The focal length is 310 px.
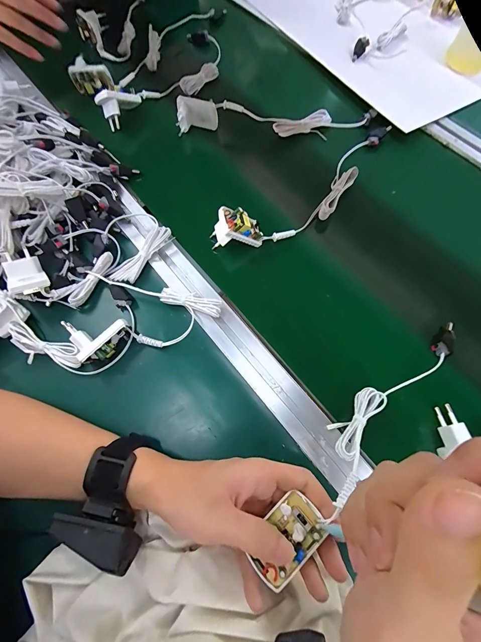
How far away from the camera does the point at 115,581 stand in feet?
0.81

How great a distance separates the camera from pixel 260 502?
0.25m

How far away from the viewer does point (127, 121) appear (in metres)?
0.48

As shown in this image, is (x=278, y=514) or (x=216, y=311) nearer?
(x=278, y=514)

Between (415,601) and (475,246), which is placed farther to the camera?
(475,246)

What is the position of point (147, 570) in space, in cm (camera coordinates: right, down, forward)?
(-7.3, 19.5, 23.9)

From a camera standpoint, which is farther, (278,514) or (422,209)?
(422,209)

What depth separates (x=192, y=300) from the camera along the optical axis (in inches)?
13.39

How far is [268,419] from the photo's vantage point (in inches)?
12.15

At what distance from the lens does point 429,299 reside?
47.4 cm

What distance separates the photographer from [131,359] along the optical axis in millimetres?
343

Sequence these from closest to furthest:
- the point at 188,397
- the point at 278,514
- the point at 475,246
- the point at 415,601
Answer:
the point at 415,601 → the point at 278,514 → the point at 188,397 → the point at 475,246

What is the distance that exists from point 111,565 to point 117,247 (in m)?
0.32

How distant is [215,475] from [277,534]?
5.8cm

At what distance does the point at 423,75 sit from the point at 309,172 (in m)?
0.25

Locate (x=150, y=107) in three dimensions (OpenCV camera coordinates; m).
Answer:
(-0.146, -0.347, 0.496)

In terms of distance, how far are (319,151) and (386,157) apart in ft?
0.33

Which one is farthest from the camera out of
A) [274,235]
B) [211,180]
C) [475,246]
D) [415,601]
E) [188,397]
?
[211,180]

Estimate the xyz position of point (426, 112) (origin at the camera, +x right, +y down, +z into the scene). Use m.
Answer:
(0.323, -0.363, 0.532)

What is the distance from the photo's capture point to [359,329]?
0.51 metres

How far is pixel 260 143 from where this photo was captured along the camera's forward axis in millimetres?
481

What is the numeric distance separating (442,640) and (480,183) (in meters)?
0.53

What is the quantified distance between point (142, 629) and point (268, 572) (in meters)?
0.11
